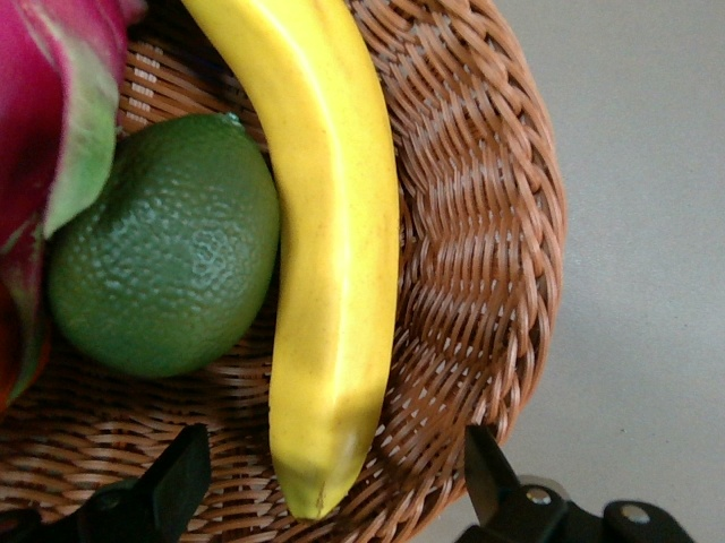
> Depth check: which is nearer the camera, the point at <414, 465> or the point at <93, 19>?
The point at <93, 19>
> Of the point at <606, 266> and the point at <306, 525>, which sits deeper in the scene?
The point at <606, 266>
> Depth check: is the point at <264, 43> in front of the point at <644, 63> from the camera's point of view? True or false?
True
> How far does the point at <146, 307> lie from the point of view of this shot? (in centimetres)
11.8 cm
> Let me check the distance from the point at <306, 525> to the point at <606, 266>. (in centimetres)
18.2 cm
> Give me the direct distance from the point at <93, 19> to the point at <146, 307>. (in centimetres)
7.3 cm
